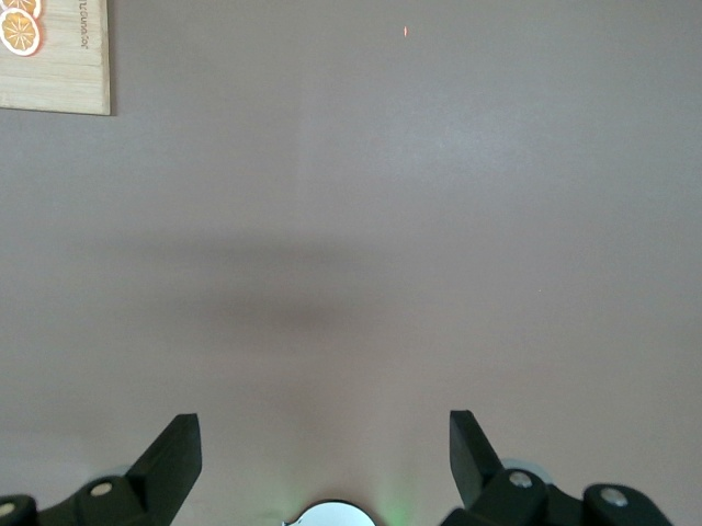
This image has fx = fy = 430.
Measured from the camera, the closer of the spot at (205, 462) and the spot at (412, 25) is the spot at (412, 25).
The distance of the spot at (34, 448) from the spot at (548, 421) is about 86.5 cm.
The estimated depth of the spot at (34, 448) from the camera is 72.7 cm.
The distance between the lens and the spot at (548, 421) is 66.4 cm.
